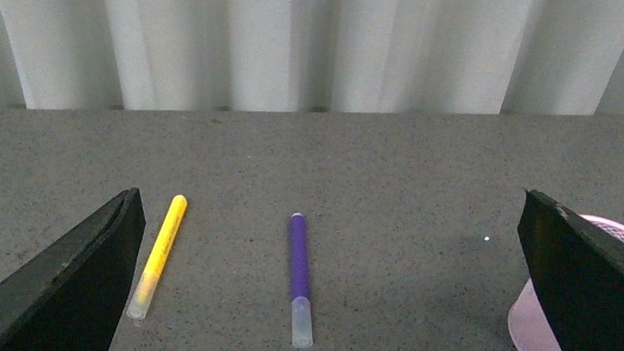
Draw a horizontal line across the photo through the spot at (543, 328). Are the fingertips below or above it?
above
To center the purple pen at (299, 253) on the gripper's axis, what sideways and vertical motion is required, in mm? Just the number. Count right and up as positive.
5, -252
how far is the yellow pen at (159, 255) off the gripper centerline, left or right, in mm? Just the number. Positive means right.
-119
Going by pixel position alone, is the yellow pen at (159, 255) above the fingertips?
no
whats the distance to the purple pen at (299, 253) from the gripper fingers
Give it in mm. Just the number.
337
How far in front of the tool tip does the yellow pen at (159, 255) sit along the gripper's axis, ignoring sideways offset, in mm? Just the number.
214
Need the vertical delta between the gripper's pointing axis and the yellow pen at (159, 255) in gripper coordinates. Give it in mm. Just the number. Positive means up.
-246
